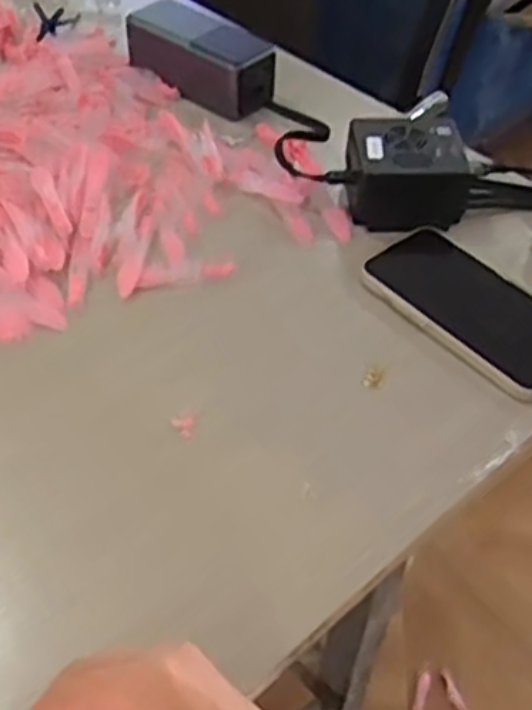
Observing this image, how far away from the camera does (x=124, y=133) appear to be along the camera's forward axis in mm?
666

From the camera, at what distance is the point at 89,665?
33.2 cm

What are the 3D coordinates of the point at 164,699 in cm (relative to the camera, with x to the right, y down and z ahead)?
(-3.7, 12.7, 31.7)

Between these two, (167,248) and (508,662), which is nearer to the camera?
(167,248)

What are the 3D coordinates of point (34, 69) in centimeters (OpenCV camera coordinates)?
(-19.0, -23.5, 71.6)

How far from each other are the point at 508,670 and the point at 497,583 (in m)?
0.12

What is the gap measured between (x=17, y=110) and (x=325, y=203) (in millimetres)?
260

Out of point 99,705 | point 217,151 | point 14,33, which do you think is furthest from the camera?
point 14,33

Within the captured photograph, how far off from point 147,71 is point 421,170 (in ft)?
0.90

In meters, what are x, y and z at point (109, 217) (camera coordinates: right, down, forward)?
(-0.106, -0.093, 0.587)

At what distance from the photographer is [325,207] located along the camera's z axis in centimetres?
61.3

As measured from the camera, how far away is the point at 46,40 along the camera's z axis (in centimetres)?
74.9

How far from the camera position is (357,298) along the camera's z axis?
556 millimetres

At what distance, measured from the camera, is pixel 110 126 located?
0.68 meters

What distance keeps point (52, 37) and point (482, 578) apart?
2.929 ft

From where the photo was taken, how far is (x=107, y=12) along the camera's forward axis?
0.81 metres

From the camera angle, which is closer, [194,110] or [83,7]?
[194,110]

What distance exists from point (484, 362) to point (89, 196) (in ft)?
0.94

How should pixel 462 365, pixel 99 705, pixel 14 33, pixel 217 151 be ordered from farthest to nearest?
1. pixel 14 33
2. pixel 217 151
3. pixel 462 365
4. pixel 99 705

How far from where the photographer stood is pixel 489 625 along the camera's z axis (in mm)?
1163

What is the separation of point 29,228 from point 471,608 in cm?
87.1

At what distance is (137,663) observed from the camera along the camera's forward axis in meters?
0.32

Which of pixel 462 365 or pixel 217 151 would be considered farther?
pixel 217 151
